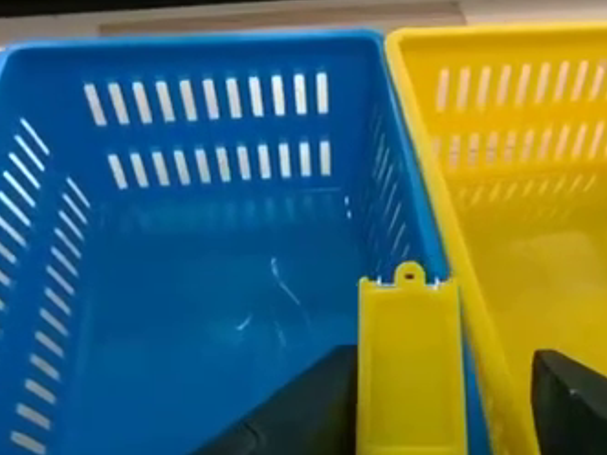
[request] The surface at 233,88 is how far from the camera, in m? Round it.
[reply] Approximately 0.20 m
[request] What's the range from the camera to the surface at 365,435, in m? Round it.
[reply] Approximately 0.09 m
[request] Quick one: the surface at 543,160 or the surface at 558,37, which is farther out from the camera?
[reply] The surface at 543,160
[request] How far would I have to move to get from the surface at 233,88 to the surface at 543,160 in a straight line, in m? Round it.
[reply] Approximately 0.12 m
[request] What's the camera depth reading for the surface at 22,351, in m? Round it.
[reply] Approximately 0.16 m
